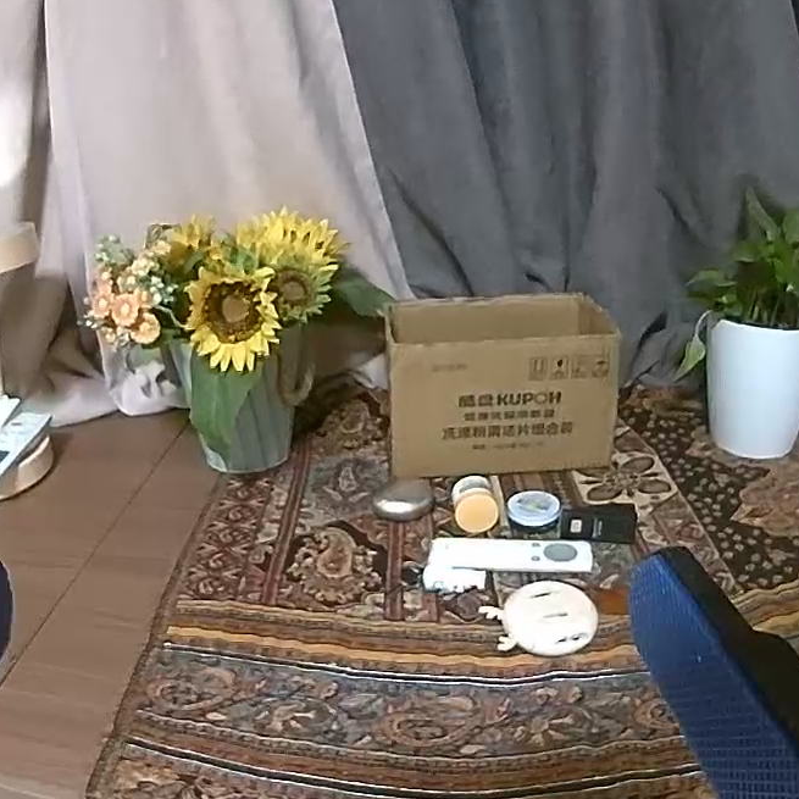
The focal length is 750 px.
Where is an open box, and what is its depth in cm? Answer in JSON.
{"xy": [500, 384], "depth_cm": 71.7}
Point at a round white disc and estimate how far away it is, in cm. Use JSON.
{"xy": [551, 615], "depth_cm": 49.2}
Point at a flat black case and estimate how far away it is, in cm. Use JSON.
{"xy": [597, 523], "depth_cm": 61.7}
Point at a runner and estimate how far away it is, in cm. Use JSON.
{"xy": [450, 731], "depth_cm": 43.6}
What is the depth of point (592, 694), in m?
0.447
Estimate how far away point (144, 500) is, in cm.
76.6
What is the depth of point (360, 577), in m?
0.611
